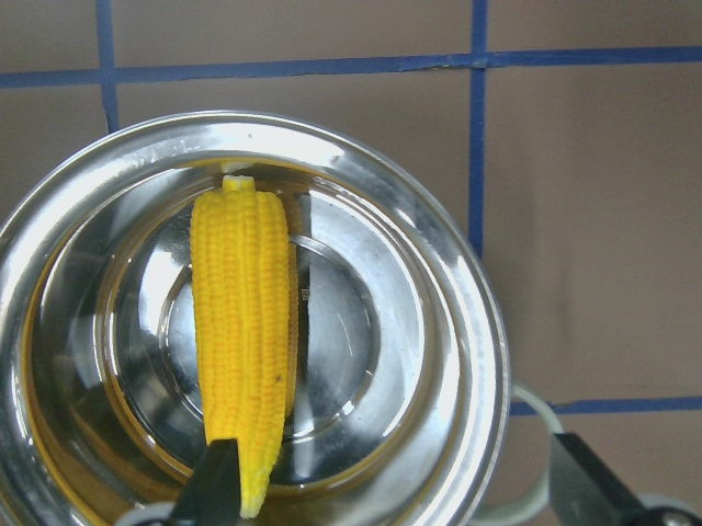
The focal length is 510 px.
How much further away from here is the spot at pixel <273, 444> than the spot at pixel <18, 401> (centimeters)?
4.0 centimeters
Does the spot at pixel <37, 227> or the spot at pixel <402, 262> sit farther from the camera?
the spot at pixel <402, 262>
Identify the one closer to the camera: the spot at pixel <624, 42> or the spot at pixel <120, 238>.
the spot at pixel <120, 238>
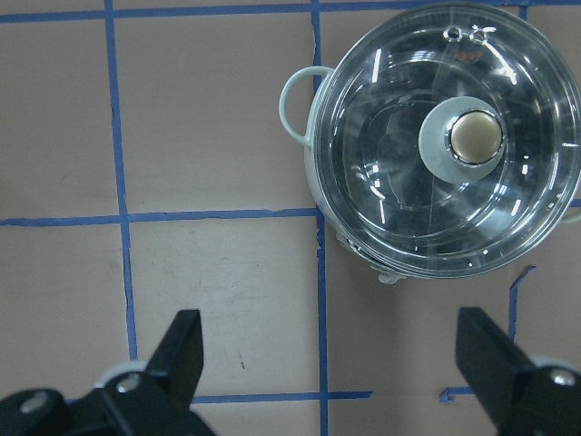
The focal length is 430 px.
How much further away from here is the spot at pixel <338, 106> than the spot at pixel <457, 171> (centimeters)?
5.3 centimeters
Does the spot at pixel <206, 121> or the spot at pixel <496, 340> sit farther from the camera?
the spot at pixel <206, 121>
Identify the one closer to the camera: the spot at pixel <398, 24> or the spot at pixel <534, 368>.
the spot at pixel <534, 368>
